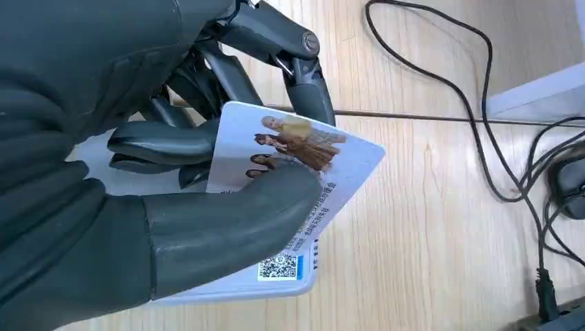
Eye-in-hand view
The distance from the camera to pixel (481, 102) is 32.4 centimetres.
The distance from the camera to pixel (485, 101) is 32.4 centimetres.
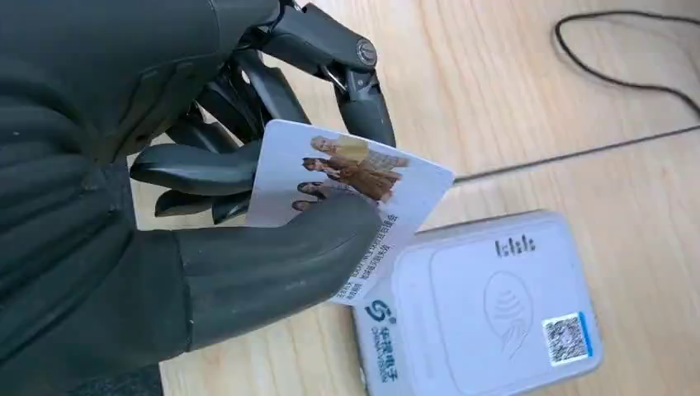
The distance from the camera to pixel (699, 108) is 29.8 centimetres.
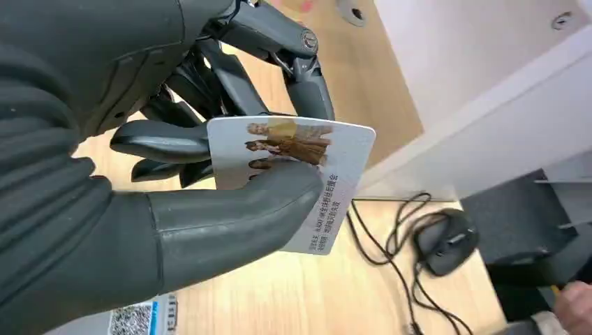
The distance from the camera to pixel (428, 303) is 37.8 centimetres.
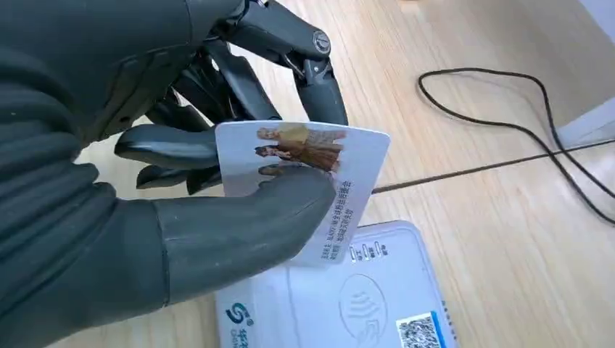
The distance from the camera to pixel (591, 172) is 32.5 centimetres.
